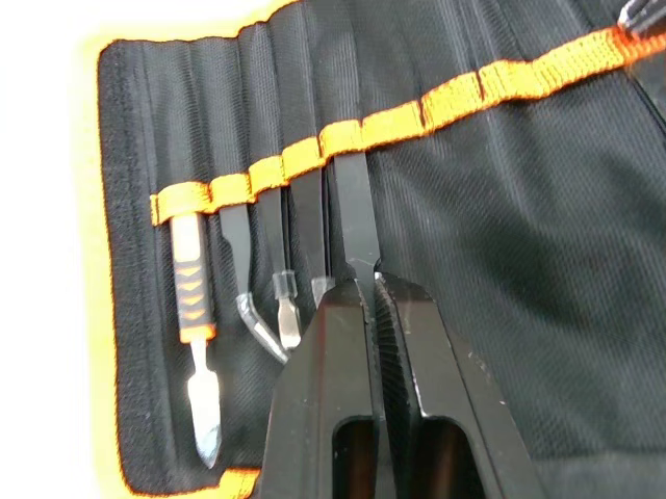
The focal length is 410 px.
<question>Depth to the point at [261, 64], please. Give it in centimeters.</question>
<answer>13.1</answer>
<question>Depth to the tweezer at [353, 213], please. Give it in centimeters.</question>
<answer>10.7</answer>
<question>Depth to the point at [169, 279], please. Give it in centimeters.</question>
<answer>12.7</answer>
